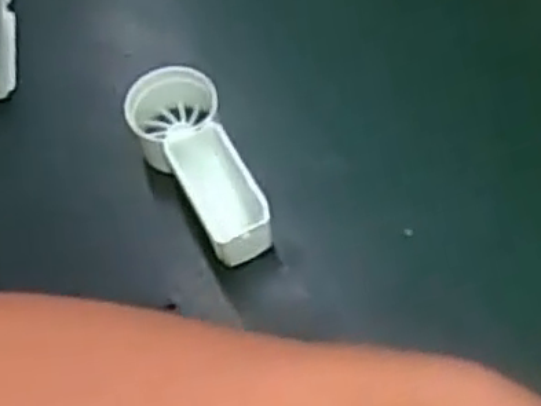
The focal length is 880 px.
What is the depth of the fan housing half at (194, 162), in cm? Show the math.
Edge pixels: (151, 70), (253, 260)
Actual size ≈ 9.8 cm
Apparent size = √((253 - 151)² + (260 - 70)²) = 216 px
Distance from the camera = focal length · actual size / apparent size = 880 · 9.8 / 216 = 39.9 cm
